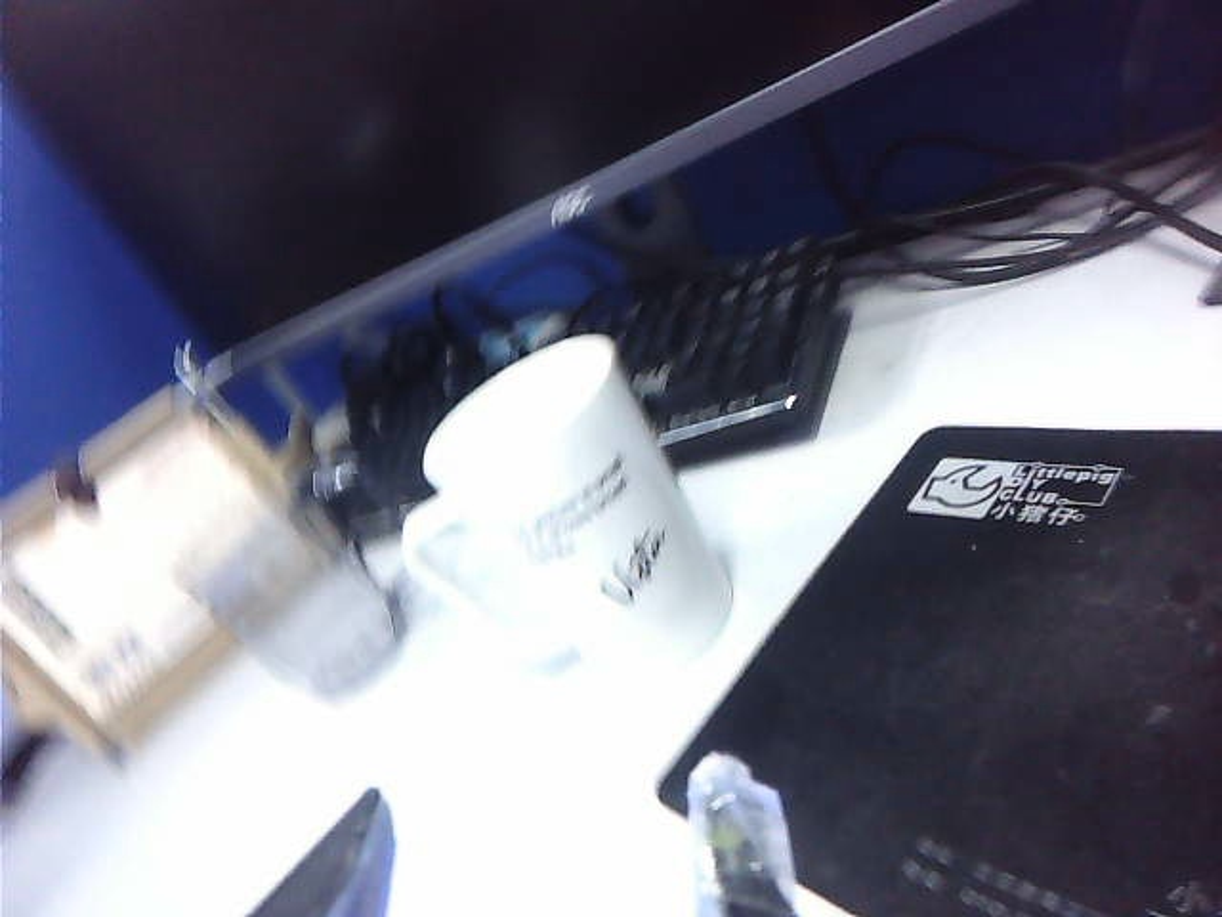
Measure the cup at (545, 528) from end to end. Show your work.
Real span ~ 12.4 cm
Opposite edges: (476, 387), (609, 658)
Span in the image = sqrt((609 - 476)**2 + (658 - 387)**2) = 302 px
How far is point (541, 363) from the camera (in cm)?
35.7
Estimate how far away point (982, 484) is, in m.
0.349
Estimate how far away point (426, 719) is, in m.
0.418
